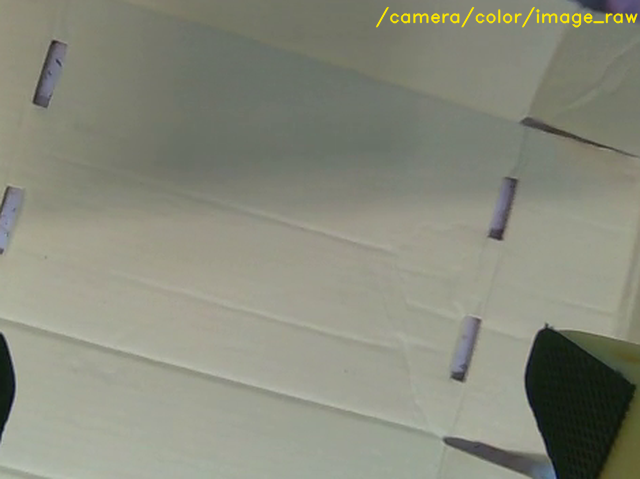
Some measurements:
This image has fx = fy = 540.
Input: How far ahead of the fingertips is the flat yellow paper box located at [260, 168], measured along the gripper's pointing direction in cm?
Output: Close to 7.8cm.
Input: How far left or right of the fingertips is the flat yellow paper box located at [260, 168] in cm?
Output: Something like 0.2cm left.
